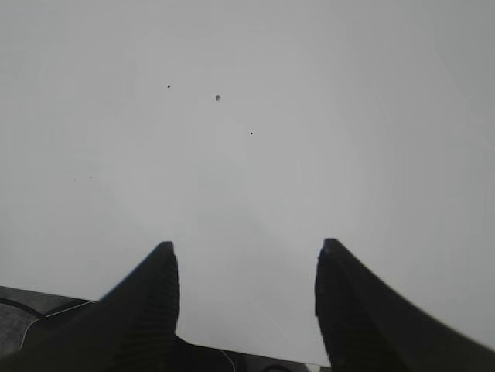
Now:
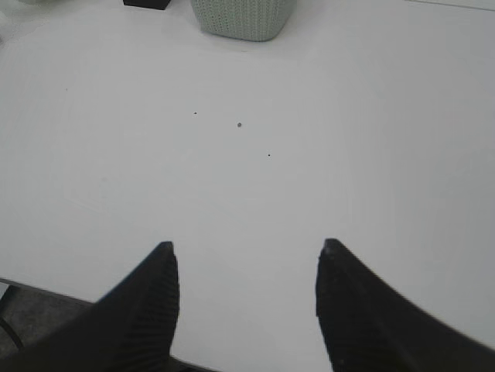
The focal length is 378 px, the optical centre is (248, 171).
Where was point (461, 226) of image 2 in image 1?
[433, 198]
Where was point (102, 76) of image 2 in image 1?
[55, 43]
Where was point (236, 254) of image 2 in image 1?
[230, 246]
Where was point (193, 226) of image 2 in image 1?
[187, 222]
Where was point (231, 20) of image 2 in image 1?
out of view
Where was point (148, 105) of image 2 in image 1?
[116, 79]
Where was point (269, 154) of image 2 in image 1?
[251, 133]
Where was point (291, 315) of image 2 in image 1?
[282, 297]
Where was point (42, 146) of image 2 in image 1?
[16, 145]
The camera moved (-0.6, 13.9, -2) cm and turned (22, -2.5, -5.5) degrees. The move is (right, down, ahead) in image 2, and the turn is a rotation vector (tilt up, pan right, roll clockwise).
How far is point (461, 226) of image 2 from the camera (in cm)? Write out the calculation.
In image 1: (433, 198)
Lens distortion: small
Without the rotation = (433, 198) rotated by (-22, 2.5, 5.5) degrees = (467, 381)
Disparity in y = 381 − 226 = 155 px
Pixels from centre = 381 − 171 = 210 px
Depth = (focal length × move down − pixels from centre × move ahead) ÷ disparity = (378 × 13.9 − 210 × (-2)) ÷ 155 = (5254.2 − (-420)) ÷ 155 = 5674.2 ÷ 155 = 36.6 cm
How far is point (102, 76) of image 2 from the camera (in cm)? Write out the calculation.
In image 1: (55, 43)
Lens distortion: small
Without the rotation = (55, 43) rotated by (-22, 2.5, 5.5) degrees = (91, 178)
Disparity in y = 178 − 76 = 102 px
Pixels from centre = 178 − 171 = 7 px
Depth = (focal length × move down − pixels from centre × move ahead) ÷ disparity = (378 × 13.9 − 7 × (-2)) ÷ 102 = (5254.2 − (-14)) ÷ 102 = 5268.2 ÷ 102 = 51.6 cm
